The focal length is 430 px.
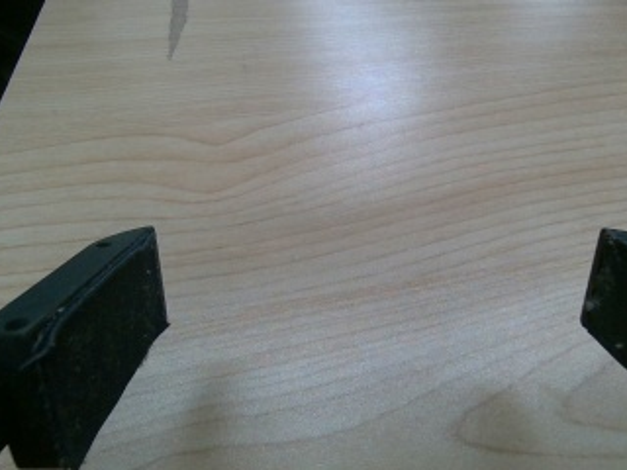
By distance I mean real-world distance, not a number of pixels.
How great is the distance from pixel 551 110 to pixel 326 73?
112 millimetres

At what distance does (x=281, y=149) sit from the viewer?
0.625ft

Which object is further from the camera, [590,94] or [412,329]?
[590,94]

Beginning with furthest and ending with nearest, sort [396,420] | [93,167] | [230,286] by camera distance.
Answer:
[93,167] → [230,286] → [396,420]

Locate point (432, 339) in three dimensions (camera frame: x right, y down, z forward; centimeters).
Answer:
(3.8, 3.4, 13.6)

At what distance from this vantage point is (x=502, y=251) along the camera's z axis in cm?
15.4

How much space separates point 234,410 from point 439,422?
61 millimetres

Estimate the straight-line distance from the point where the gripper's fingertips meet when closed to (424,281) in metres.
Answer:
0.047

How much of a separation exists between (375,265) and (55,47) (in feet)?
0.735

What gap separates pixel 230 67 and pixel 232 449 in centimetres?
18.6

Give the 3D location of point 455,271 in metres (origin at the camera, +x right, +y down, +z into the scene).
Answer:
(0.051, 0.013, 0.150)

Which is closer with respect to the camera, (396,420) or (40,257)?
(396,420)

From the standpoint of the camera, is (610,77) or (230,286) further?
(610,77)

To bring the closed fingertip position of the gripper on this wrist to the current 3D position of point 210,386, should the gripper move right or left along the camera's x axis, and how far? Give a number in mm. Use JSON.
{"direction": "left", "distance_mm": 46}

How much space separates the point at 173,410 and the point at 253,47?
192 millimetres

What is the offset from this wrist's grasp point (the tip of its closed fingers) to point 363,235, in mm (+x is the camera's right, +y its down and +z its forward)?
(5, -2, 50)

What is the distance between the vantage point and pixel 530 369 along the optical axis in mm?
129

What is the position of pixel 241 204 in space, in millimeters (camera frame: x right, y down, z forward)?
(-29, -12, 173)

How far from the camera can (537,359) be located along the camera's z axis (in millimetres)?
130

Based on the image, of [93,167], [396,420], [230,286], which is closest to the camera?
[396,420]

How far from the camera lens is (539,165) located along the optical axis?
0.584ft

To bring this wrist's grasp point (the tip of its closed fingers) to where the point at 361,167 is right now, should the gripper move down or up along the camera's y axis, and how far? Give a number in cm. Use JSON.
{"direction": "up", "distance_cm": 3.1}

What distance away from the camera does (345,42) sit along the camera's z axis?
23.9 centimetres

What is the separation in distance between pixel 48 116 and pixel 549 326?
0.775ft

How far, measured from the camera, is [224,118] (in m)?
0.205

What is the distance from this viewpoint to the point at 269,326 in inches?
5.60

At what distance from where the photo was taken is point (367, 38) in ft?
0.788
